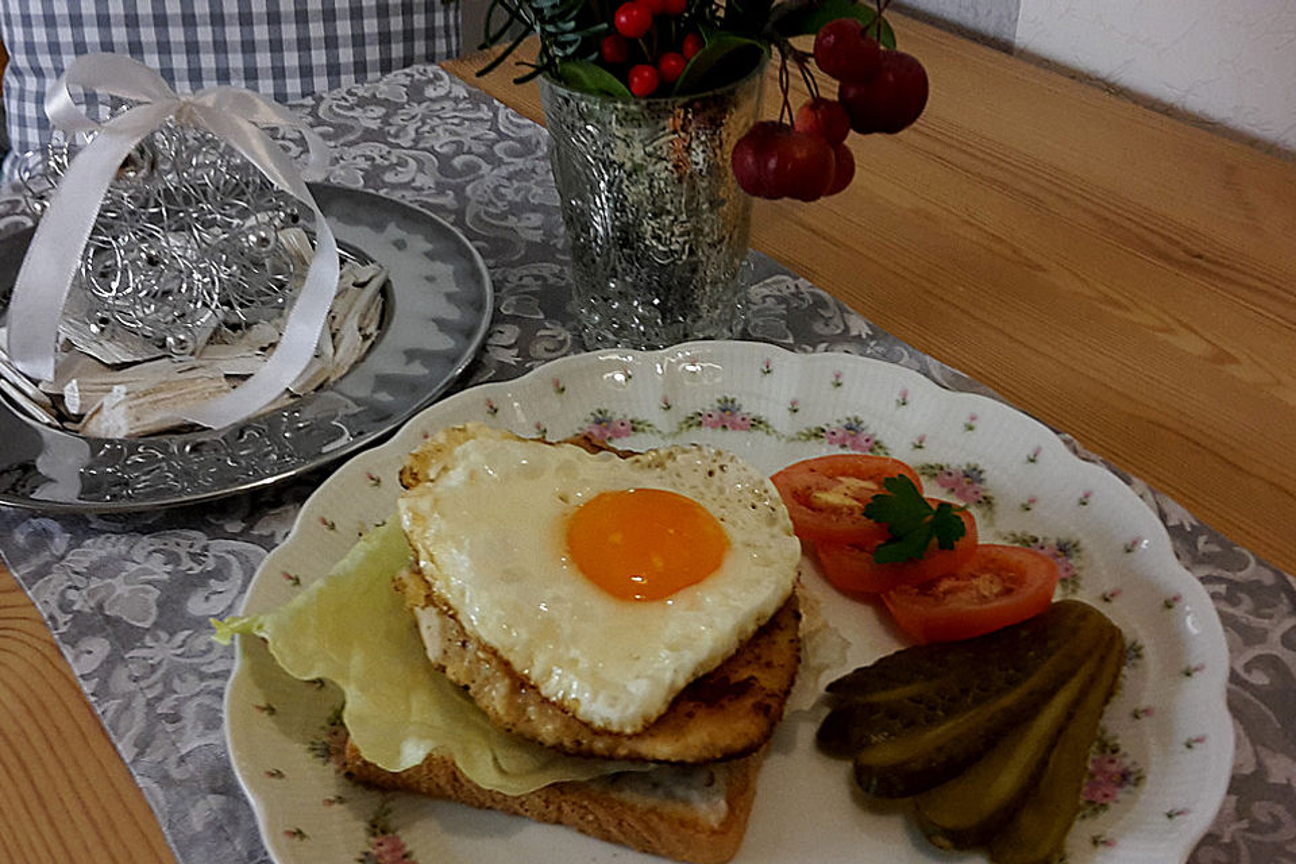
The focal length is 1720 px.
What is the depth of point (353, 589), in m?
0.490
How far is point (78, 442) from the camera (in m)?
0.556
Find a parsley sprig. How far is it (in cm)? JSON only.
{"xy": [911, 521], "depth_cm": 49.5}
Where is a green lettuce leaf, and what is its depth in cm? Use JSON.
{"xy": [398, 675], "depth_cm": 47.3}
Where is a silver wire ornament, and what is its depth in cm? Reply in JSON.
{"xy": [173, 247], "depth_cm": 59.7}
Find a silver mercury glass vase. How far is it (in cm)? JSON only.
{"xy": [652, 211], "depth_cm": 57.1}
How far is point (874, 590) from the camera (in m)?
0.507
